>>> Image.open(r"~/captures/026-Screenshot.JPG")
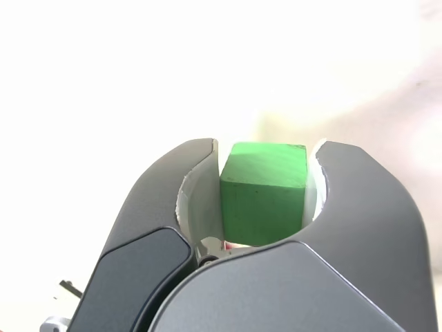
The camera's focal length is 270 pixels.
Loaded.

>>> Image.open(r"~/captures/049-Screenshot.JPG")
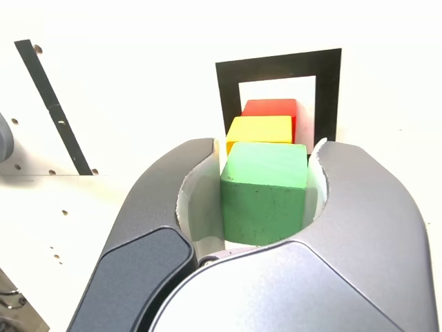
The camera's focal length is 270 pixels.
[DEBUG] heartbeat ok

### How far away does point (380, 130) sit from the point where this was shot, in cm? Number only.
22.2

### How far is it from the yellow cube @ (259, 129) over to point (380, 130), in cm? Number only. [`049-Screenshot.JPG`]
12.0

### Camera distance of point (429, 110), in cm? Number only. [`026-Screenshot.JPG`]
15.5

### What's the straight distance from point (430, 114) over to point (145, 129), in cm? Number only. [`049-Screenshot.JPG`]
24.7

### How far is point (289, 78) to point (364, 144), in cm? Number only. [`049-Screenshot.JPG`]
8.8

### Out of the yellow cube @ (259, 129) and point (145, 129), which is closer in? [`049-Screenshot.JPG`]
yellow cube @ (259, 129)

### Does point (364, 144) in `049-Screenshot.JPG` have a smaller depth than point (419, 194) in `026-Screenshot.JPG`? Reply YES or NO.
NO

